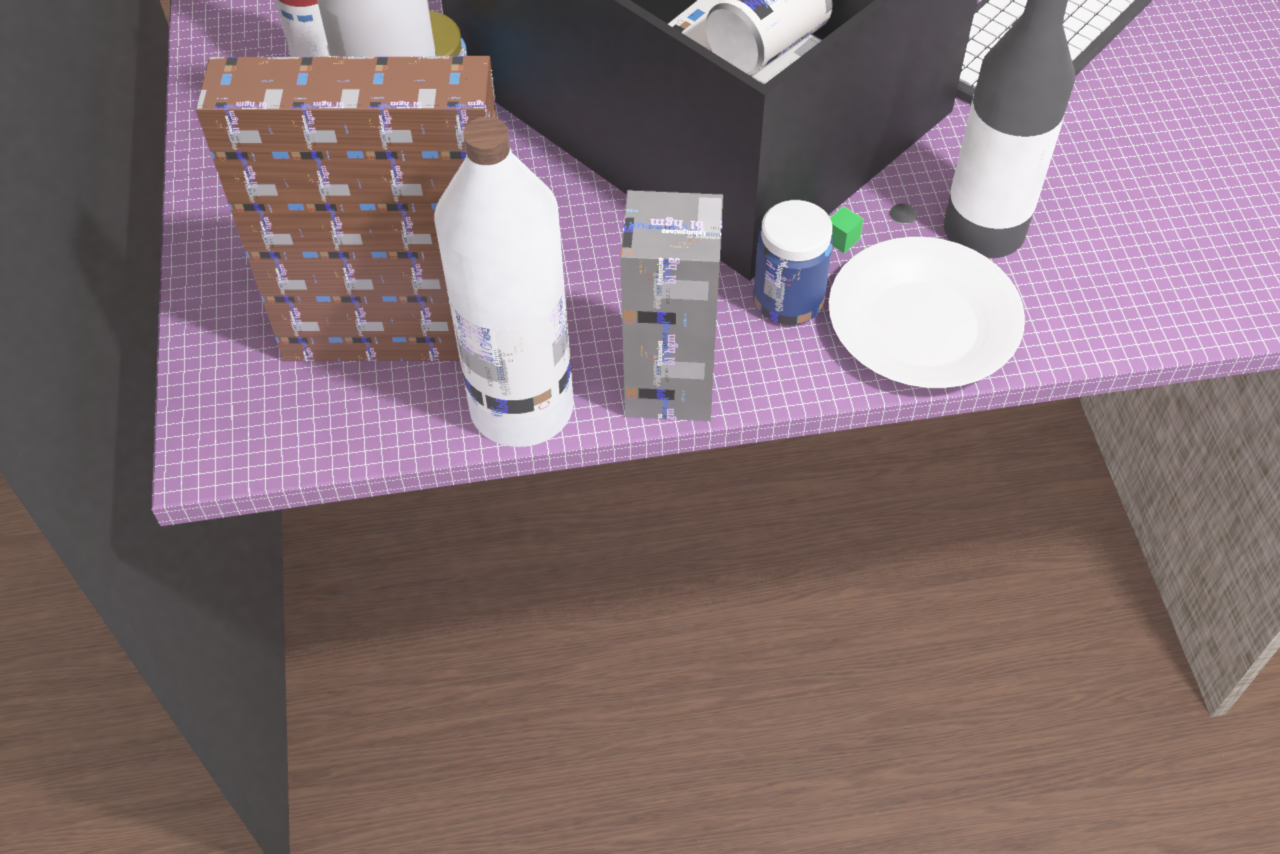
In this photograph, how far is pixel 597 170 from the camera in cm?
136.1

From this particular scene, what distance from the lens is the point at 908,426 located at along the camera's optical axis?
2222 mm

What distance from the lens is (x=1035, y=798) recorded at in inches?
74.19

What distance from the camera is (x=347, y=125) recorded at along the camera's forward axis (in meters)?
1.01

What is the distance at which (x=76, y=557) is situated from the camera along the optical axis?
1181mm

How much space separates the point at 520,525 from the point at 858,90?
3.494 feet

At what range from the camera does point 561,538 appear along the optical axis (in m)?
2.11

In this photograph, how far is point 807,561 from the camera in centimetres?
208.9

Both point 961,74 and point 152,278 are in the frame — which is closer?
point 961,74

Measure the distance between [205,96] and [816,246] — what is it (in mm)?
489

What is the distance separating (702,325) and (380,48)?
35.4 centimetres

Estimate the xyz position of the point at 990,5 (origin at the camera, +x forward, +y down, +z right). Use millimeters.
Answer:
(1473, -432, 359)

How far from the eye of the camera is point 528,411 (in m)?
1.15

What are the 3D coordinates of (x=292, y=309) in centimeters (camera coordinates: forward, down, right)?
(118.3, -9.7, -28.6)

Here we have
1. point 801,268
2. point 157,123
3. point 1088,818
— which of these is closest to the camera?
point 801,268

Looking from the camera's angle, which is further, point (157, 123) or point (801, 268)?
point (157, 123)

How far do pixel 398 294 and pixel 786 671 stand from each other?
1.02 meters
